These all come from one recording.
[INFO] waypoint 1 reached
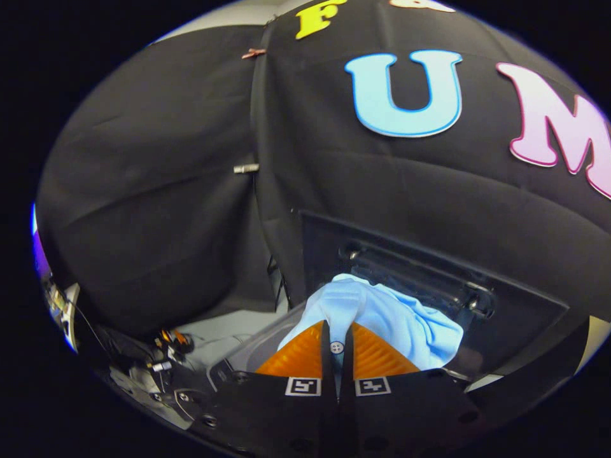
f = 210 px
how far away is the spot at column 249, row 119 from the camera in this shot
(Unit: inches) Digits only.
30.9

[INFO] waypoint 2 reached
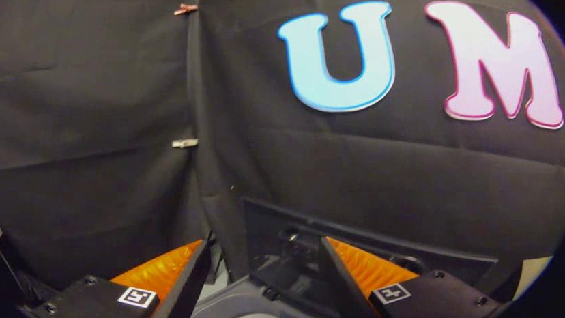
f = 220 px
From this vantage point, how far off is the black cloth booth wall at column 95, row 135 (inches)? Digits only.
23.9

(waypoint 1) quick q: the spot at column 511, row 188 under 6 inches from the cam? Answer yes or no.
No.

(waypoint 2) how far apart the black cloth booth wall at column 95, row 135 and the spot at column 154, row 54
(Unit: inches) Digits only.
17.7

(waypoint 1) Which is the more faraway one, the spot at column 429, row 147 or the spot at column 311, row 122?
spot at column 311, row 122

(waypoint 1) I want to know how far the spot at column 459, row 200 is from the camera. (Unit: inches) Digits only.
15.1

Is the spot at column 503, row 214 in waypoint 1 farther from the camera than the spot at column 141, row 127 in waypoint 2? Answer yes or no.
No.

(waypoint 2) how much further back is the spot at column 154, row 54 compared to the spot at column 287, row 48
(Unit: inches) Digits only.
6.1

